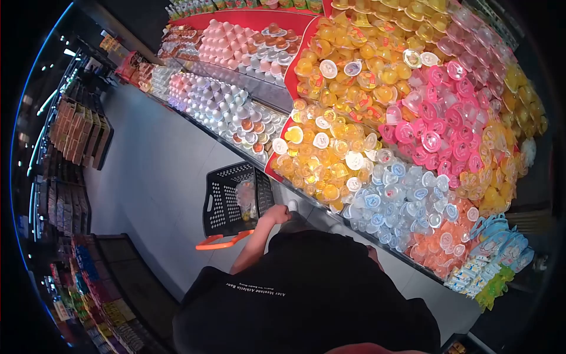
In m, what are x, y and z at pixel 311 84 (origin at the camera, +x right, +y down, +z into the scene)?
(0.063, -0.252, 0.455)

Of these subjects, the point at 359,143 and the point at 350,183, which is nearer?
the point at 359,143

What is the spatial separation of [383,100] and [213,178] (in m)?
1.182

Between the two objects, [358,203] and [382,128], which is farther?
[358,203]

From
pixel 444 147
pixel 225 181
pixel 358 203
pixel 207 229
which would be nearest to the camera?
pixel 444 147

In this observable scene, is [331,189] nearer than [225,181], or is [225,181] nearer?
[331,189]

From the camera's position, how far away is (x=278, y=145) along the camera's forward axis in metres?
0.613

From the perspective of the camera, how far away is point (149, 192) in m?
1.599

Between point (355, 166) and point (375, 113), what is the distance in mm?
171

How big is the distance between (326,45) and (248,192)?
121.8cm

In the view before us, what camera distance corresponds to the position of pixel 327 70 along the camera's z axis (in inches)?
17.22

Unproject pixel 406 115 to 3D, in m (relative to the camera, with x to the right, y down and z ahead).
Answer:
(0.318, -0.161, 0.391)

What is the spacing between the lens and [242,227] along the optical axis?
4.851 ft

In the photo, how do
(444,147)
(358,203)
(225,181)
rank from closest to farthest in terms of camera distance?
1. (444,147)
2. (358,203)
3. (225,181)

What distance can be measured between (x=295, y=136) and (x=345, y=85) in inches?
8.97

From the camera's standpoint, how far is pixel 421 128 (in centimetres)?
37.1

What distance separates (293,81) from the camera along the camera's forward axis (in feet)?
1.554

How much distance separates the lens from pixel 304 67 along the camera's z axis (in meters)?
0.431

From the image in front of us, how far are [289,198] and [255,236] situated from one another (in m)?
1.125

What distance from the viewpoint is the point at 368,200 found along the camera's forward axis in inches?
20.43

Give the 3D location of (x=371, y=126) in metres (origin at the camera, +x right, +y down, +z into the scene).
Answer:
(0.236, -0.139, 0.463)

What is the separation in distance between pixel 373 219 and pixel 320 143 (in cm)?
30.5

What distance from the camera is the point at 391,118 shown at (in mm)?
435
